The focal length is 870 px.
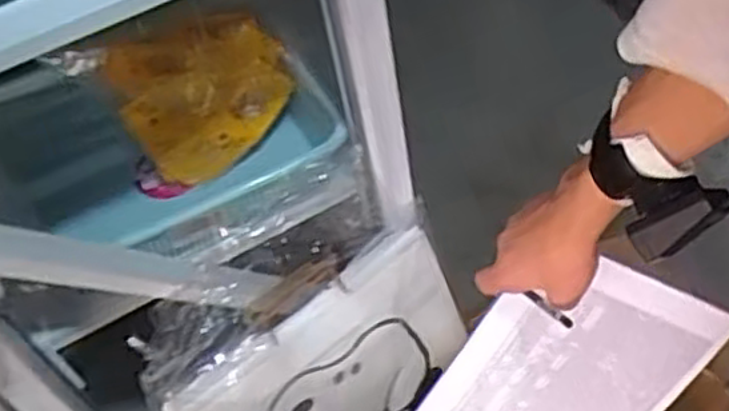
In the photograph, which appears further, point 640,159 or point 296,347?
point 296,347

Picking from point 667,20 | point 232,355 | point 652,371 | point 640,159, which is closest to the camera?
point 667,20

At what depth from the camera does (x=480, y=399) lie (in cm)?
79.9

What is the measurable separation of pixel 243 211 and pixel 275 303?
0.364ft

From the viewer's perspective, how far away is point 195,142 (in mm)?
1077

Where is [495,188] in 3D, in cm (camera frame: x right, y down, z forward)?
(26.8, -3.4, 176.0)

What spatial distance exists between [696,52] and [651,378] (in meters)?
0.456

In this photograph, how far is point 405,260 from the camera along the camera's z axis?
3.481 feet

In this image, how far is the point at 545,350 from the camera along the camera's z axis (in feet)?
2.502

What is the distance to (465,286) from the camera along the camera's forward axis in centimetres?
175.3

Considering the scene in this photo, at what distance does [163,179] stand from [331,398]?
0.336m

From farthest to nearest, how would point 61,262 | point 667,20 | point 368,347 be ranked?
point 368,347, point 61,262, point 667,20

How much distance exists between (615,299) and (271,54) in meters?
0.549

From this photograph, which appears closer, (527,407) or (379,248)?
(527,407)

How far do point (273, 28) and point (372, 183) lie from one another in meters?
0.231

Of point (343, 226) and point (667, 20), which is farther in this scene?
point (343, 226)

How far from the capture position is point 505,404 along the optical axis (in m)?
0.804

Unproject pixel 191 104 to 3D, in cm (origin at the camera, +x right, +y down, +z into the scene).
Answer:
(-20.3, -12.0, 106.5)

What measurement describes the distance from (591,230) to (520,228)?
0.222 feet

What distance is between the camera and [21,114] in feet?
3.383

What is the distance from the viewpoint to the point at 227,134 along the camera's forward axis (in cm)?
108.8

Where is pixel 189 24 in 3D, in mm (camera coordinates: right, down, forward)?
(-202, -212, 1043)

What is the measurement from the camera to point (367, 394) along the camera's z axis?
43.55 inches
